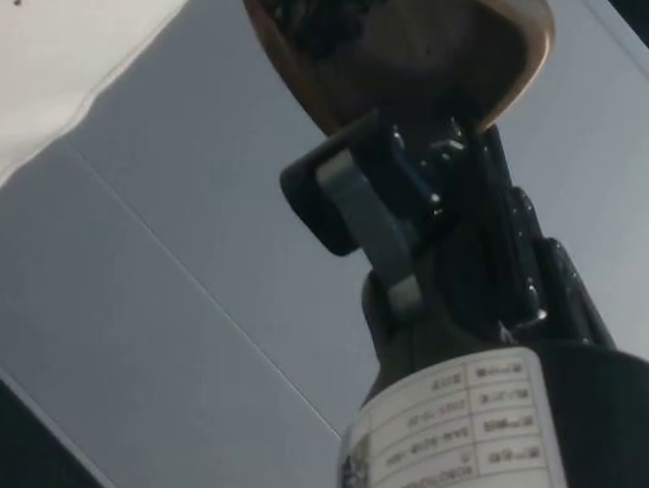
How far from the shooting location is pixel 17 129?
2.059 feet

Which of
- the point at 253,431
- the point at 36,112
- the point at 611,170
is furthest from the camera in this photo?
the point at 253,431

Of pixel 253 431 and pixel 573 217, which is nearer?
pixel 573 217

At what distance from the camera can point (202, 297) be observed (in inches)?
55.92

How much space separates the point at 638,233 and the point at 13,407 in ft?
3.879

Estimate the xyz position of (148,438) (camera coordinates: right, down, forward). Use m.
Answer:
(-0.334, 0.370, 1.496)

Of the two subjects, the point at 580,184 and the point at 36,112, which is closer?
the point at 36,112

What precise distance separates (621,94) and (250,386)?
32.48 inches

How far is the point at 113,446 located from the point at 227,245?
46.2 cm

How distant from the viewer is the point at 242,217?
1.373 metres

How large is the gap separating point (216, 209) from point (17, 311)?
17.20 inches

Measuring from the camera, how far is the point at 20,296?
4.827ft

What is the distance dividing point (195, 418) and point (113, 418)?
0.522ft

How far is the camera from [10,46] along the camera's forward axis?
1.633 ft

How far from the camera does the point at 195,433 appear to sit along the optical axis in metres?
1.479

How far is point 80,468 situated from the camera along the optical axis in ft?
5.020

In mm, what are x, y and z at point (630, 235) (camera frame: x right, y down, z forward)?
(514, -15, 1288)

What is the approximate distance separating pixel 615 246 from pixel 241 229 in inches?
25.42

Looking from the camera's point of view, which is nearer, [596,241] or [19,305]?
[596,241]

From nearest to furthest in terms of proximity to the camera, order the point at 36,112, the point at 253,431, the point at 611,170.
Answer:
the point at 36,112
the point at 611,170
the point at 253,431

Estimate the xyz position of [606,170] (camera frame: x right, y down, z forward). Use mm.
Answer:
(470, -123, 1276)

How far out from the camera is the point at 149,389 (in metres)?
1.476

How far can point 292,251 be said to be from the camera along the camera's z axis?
137.4 cm
